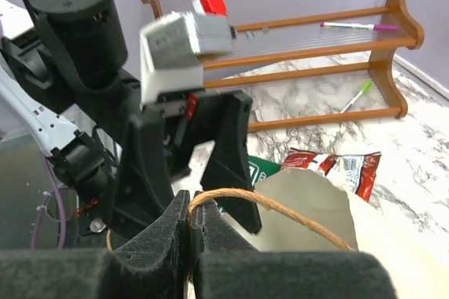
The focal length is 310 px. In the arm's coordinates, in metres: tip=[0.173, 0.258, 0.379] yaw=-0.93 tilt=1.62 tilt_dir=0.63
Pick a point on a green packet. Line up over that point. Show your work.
Green packet: at (261, 168)
Going straight down, the gripper lands: below the image
Gap right in the image ≈ 0.074 m
Gap up in the image ≈ 0.275 m
Image right, in the arm's axes = (cos(yaw), sin(yaw)) = (cos(-0.93), sin(-0.93)) = (0.598, -0.802)
Image up, in the arm's axes = (-sin(yaw), cos(yaw)) = (0.802, 0.598)
Move = gap right · image right + gap up · image up = 0.074 · (0.598, -0.802) + 0.275 · (0.802, 0.598) = (0.265, 0.105) m
Goal = tip + move = (0.173, 0.258) + (0.265, 0.105) = (0.438, 0.363) m
Length of the move = √(0.265² + 0.105²) = 0.285 m
Lined up before the move (within 0.02 m)? 0.285 ≥ 0.02, so no
